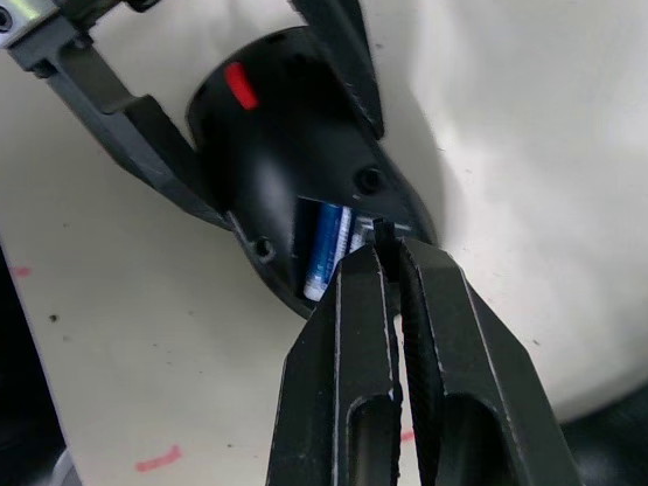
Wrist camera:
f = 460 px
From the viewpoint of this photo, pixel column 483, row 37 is 15 cm away.
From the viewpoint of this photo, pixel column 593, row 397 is 15 cm away.
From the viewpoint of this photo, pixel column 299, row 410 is 6 cm away.
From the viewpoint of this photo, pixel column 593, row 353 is 15 cm away.
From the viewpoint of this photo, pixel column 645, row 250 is 14 cm away.
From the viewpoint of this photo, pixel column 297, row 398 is 6 cm away.
